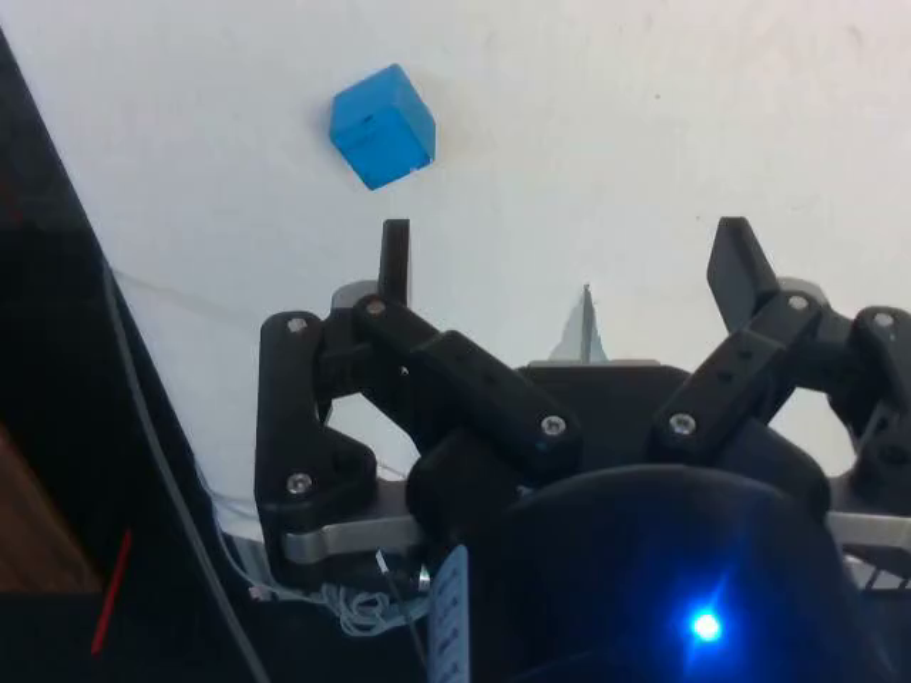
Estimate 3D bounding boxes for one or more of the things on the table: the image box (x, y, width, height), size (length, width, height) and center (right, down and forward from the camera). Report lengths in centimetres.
blue cube: [329, 64, 107, 127], [5.2, 5.1, 5.2], [-4.5, -14.3, 56.4] cm

